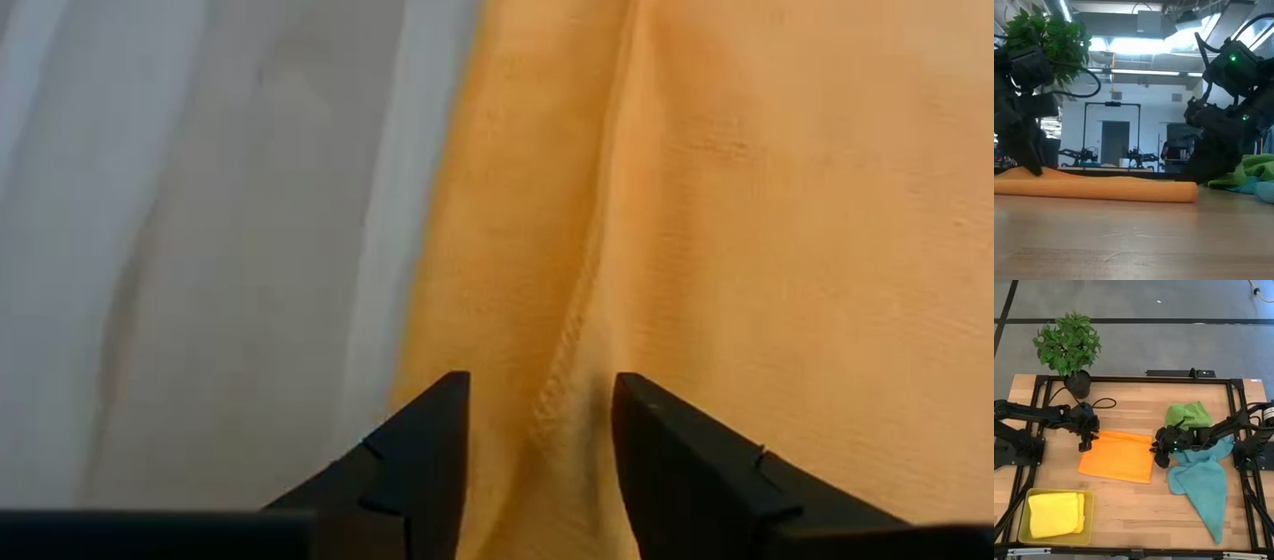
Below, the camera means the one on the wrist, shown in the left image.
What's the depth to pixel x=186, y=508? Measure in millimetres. Around 110mm
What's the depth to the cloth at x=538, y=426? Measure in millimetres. Around 114mm
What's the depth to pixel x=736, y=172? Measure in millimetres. Around 132mm
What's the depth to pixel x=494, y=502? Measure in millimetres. Around 111mm
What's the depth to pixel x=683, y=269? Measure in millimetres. Around 125mm
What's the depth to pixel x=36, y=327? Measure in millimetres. Around 118mm
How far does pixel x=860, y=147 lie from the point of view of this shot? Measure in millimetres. Around 135mm
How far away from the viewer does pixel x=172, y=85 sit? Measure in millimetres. Around 134mm
